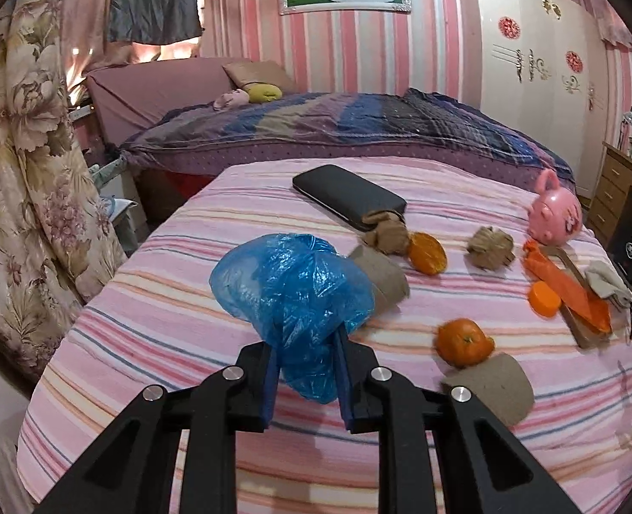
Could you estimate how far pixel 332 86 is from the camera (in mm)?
2354

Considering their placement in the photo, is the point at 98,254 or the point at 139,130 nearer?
the point at 98,254

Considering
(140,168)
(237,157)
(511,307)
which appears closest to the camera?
(511,307)

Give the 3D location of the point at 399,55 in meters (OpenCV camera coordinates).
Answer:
(0.854, -1.998, 1.974)

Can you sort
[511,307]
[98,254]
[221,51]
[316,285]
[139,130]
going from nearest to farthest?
[316,285] → [511,307] → [98,254] → [139,130] → [221,51]

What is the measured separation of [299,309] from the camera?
99 millimetres

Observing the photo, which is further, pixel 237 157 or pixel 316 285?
pixel 237 157

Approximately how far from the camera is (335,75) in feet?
7.450

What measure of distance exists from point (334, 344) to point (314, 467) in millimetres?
85

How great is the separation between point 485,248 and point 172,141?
1221mm

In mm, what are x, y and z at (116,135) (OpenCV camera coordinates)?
(-1106, -683, 1044)

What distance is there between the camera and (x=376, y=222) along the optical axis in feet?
0.873

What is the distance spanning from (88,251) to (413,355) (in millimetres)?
482

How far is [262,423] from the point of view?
6.2cm

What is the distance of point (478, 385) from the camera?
0.391 feet

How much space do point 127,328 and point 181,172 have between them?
104.4 cm

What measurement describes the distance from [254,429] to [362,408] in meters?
0.031

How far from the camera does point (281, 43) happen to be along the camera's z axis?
2137mm

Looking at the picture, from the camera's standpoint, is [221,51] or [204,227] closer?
[204,227]

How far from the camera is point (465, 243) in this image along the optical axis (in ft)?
0.882

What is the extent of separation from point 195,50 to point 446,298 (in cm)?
244.2

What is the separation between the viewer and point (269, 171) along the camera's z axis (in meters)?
0.432

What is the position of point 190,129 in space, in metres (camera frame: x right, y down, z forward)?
(-0.571, -0.589, 1.016)
